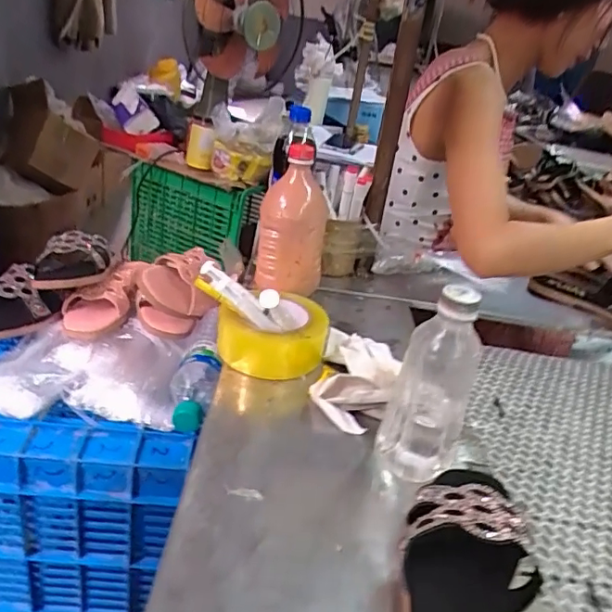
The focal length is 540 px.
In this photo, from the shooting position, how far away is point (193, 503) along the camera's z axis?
418 millimetres

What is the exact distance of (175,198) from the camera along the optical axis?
1636mm

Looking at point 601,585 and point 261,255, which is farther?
point 261,255

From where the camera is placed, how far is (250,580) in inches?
14.63

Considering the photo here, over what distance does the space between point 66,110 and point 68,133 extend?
0.108 meters

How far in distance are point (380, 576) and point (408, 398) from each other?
14.9 centimetres

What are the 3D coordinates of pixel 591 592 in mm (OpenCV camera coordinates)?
(230, 232, 434)

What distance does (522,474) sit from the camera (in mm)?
550

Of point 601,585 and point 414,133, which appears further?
point 414,133

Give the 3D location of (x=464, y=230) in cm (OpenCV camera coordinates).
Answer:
(28.9, -13.8, 98.3)

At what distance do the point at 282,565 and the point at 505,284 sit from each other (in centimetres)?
64.9

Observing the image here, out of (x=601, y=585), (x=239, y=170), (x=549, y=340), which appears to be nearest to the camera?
(x=601, y=585)

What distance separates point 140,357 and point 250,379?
8.57 inches

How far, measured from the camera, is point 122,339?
2.373ft

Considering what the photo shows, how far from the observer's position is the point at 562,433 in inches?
24.59

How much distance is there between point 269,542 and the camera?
0.401 meters

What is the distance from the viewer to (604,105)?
2229 mm

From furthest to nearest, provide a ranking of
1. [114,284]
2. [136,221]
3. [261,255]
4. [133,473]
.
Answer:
1. [136,221]
2. [114,284]
3. [261,255]
4. [133,473]

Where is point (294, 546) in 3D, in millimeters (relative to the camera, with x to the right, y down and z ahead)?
(-9, 180, 401)

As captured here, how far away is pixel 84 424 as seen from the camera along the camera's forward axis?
2.025 ft

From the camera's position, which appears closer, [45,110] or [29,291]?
[29,291]

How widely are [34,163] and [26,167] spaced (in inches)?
2.16

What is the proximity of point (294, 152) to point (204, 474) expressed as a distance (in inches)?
15.83
